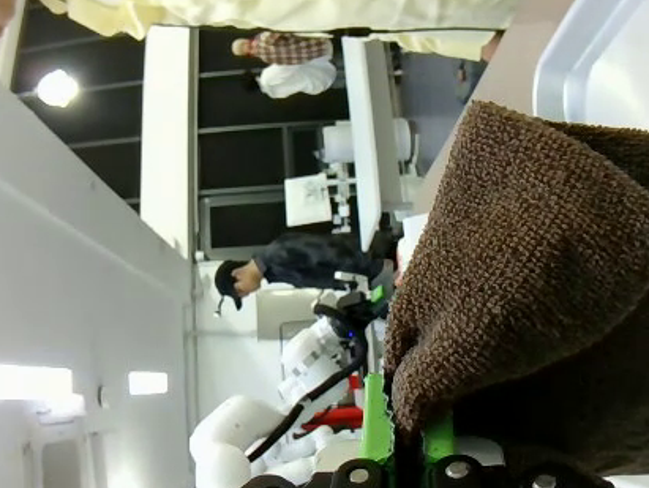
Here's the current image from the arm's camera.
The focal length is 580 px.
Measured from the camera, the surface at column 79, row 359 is 3.24 m away.
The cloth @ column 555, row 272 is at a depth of 0.10 m.
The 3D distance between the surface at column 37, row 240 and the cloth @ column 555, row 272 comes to 3.20 m.
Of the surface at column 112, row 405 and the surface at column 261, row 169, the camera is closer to the surface at column 112, row 405.
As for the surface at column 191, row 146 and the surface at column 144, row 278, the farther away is the surface at column 191, row 146.
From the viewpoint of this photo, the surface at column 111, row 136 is 5.70 m away.
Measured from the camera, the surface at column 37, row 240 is 2.87 m away.
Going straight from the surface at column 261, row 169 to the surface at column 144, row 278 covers 2.02 m.
